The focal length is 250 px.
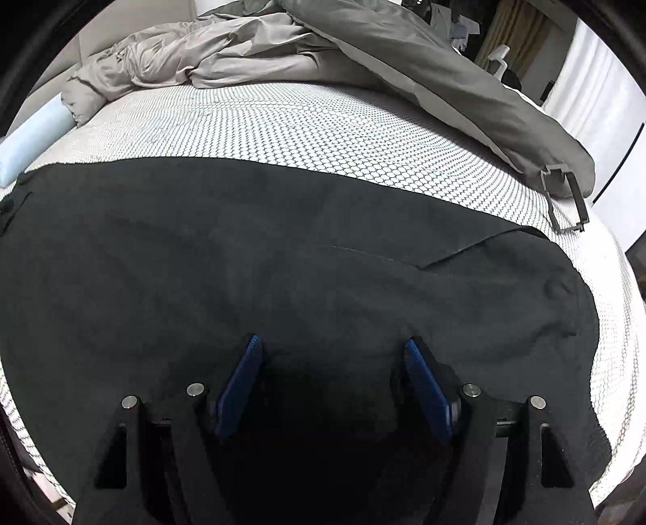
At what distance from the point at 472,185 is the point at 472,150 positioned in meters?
0.150

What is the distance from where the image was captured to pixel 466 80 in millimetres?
303

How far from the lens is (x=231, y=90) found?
0.434 meters

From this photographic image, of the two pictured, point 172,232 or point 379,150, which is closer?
point 172,232

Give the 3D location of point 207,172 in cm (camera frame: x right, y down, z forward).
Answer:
(-12.0, -10.1, 20.8)

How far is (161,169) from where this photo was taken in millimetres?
209

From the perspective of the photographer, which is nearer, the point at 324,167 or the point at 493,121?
the point at 324,167

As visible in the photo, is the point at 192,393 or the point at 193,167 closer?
the point at 192,393

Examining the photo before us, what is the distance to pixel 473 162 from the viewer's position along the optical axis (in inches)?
12.45

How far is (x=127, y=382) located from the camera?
3.83 inches

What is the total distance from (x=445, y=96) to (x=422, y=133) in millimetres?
120

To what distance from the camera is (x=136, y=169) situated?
0.209 metres

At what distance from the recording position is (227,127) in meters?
0.302

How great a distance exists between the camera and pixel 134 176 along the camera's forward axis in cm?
20.1

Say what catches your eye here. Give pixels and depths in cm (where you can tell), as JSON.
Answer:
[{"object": "honeycomb-textured white bed", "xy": [323, 121], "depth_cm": 33.0}, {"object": "black pants", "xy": [283, 259]}]

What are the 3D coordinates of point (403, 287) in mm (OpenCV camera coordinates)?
(47, 7, 158)

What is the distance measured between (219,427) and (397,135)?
0.398 meters

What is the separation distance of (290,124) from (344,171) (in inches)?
5.80
